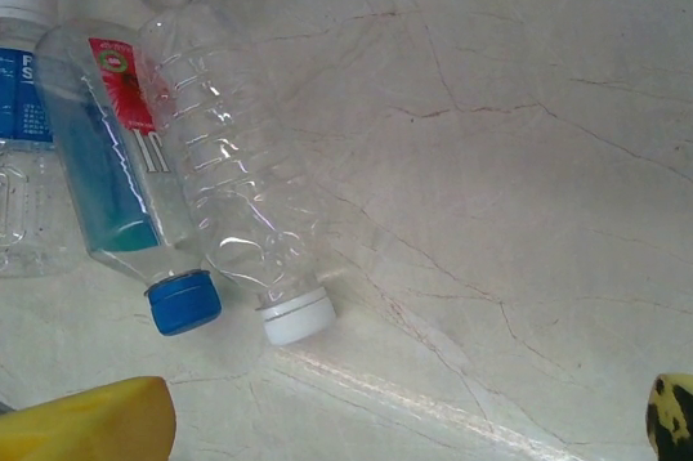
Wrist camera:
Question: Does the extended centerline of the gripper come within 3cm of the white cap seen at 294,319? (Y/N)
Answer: N

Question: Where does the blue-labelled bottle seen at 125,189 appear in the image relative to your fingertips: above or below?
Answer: above

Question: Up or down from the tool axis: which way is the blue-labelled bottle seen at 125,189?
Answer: down

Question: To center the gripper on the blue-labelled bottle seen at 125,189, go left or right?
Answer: left

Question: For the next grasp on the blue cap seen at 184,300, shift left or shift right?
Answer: left

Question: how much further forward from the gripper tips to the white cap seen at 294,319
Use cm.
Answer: 10.8

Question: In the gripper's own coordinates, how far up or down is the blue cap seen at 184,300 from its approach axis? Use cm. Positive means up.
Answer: -6.8

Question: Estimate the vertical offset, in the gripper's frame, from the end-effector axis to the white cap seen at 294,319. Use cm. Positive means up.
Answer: -6.7

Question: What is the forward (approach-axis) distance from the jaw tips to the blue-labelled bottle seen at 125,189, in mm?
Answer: 144

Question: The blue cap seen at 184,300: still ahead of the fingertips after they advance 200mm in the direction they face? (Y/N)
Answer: N

